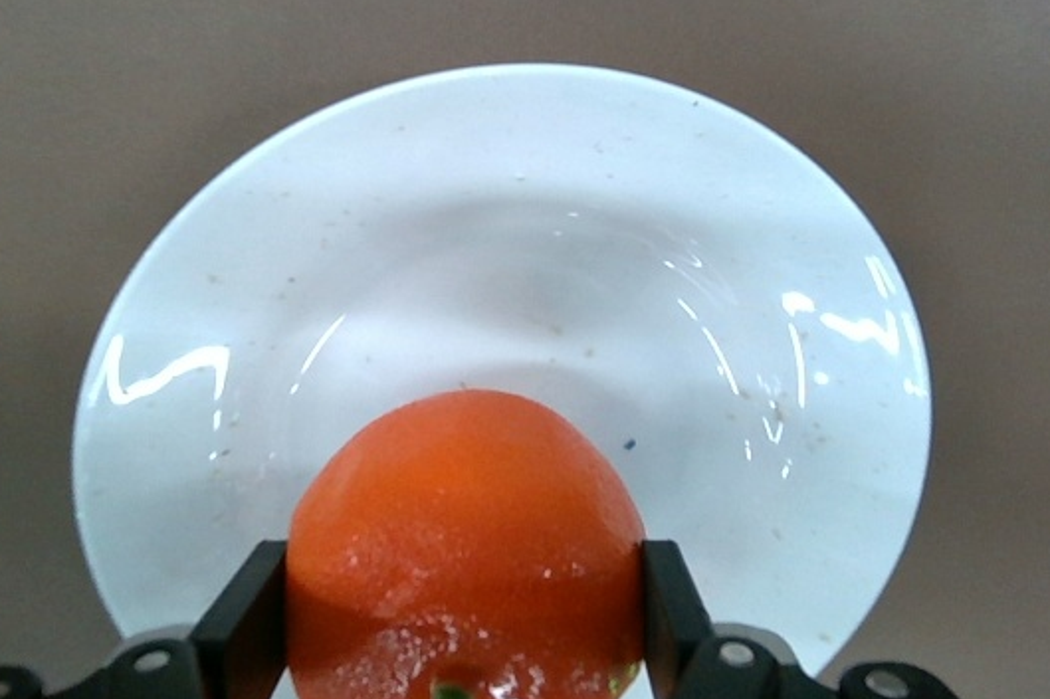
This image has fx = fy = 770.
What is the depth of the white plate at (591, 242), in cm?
19.4
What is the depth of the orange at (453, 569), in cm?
14.3
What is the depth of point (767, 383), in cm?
21.8
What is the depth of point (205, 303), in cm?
19.0
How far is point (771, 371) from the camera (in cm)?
21.5
